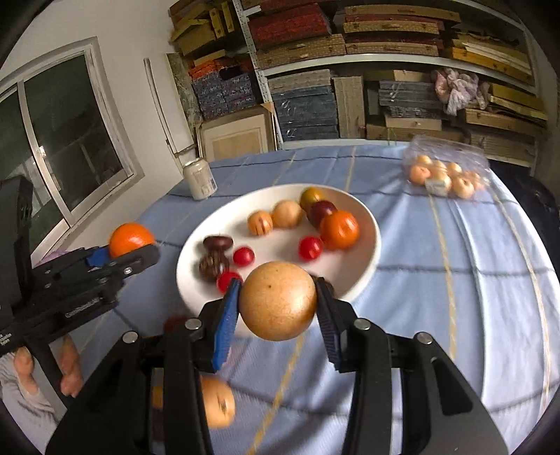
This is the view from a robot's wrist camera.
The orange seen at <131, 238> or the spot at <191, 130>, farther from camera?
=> the spot at <191, 130>
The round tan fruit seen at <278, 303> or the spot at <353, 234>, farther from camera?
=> the spot at <353, 234>
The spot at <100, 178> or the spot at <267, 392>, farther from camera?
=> the spot at <100, 178>
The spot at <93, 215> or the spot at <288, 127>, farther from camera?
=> the spot at <288, 127>
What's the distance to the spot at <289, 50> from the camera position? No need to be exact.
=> 899 millimetres
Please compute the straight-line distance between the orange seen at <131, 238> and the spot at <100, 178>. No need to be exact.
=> 1375 millimetres
